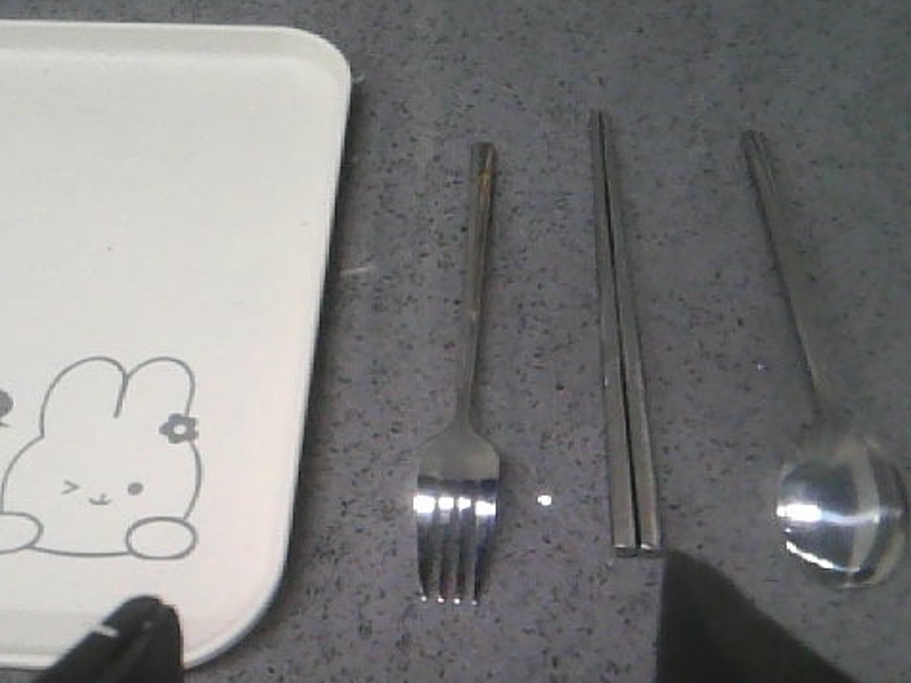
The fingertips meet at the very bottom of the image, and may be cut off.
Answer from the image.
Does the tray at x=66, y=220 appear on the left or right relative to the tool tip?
Left

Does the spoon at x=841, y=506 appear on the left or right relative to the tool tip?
Right

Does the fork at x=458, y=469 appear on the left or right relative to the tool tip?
Right

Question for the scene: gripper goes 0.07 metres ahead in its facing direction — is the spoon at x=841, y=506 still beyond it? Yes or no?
Yes

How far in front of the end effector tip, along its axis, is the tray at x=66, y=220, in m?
Around 0.249 metres

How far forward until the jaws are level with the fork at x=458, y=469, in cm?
Around 15.9 centimetres

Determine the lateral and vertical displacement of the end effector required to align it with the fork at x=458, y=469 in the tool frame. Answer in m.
Right: 0.011 metres, down: 0.048 metres

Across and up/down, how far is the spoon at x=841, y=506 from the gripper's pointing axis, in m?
Right: 0.122 metres, down: 0.055 metres

